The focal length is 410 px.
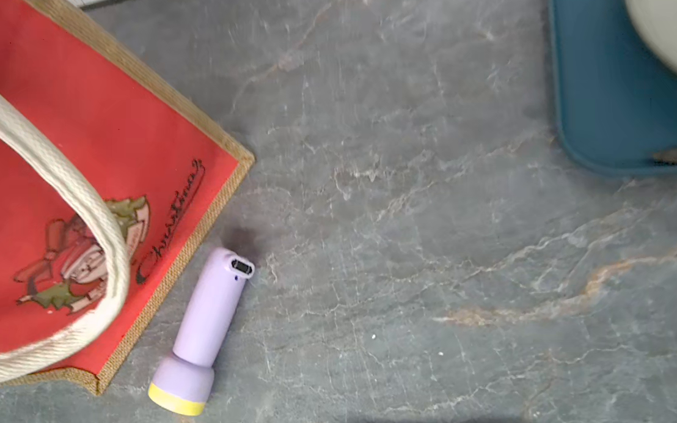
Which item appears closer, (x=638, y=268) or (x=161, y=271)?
(x=638, y=268)

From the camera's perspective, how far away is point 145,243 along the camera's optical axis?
1.042ft

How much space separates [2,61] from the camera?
0.585 feet

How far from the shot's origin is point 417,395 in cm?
28.4

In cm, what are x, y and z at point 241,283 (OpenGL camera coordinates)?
(-8.0, -5.5, -32.4)

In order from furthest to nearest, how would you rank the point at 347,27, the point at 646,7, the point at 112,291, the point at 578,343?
the point at 347,27, the point at 646,7, the point at 578,343, the point at 112,291

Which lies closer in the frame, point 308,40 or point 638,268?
point 638,268

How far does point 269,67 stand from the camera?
1.328 feet

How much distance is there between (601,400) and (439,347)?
93 millimetres

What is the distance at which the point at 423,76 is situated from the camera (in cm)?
35.4

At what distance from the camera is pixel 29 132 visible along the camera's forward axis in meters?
0.18

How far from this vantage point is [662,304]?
0.27 m

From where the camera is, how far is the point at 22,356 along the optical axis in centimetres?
21.1

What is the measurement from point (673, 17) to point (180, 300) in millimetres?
409

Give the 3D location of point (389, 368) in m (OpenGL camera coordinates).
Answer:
(0.034, -0.105, -0.293)

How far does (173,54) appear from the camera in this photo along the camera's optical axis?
1.480 ft

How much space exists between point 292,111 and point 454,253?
0.19 meters

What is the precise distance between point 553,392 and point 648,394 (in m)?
0.05

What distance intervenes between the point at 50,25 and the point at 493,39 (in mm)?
307

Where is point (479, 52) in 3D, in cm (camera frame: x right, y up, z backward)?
(10.9, 11.7, -34.6)

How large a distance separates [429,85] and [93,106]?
0.25 meters

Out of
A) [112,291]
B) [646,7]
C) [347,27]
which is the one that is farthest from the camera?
[347,27]

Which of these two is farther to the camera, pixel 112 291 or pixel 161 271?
pixel 161 271
